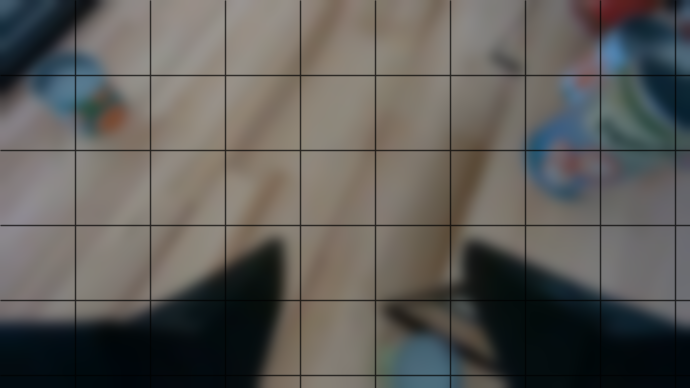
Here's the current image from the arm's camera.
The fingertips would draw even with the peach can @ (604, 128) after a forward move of 118 millimeters.
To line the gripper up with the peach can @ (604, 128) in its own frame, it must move 23 millimeters up.
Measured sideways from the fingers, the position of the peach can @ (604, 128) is 147 millimeters right.
